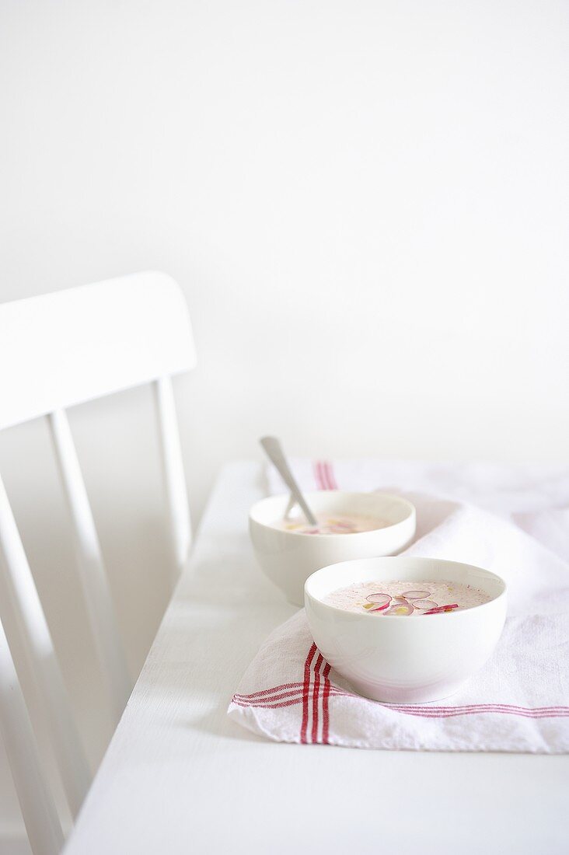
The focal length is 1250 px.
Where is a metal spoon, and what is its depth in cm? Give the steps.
Pixel: (286, 473)
Edge pixels: (265, 436), (315, 525)
Size in pixels = √((315 - 265)² + (525 - 436)²) = 102 px
Physical size ≈ 9.7 cm
Depth = focal length · physical size / size in pixels = 1250 · 9.7 / 102 = 118.9 cm
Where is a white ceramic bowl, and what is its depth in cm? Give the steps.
Pixel: (404, 638)
Edge pixels: (310, 626), (500, 634)
Size in pixels = √((500 - 310)² + (634 - 626)²) = 190 px
Physical size ≈ 13.0 cm
Depth = focal length · physical size / size in pixels = 1250 · 13.0 / 190 = 85.5 cm
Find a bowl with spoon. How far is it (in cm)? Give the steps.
Pixel: (322, 528)
Edge pixels: (249, 531), (415, 522)
Size in pixels = √((415 - 249)² + (531 - 522)²) = 166 px
Physical size ≈ 14.7 cm
Depth = focal length · physical size / size in pixels = 1250 · 14.7 / 166 = 110.7 cm
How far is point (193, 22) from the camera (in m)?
1.510
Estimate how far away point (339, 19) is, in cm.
149.5
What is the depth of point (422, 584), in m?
0.947
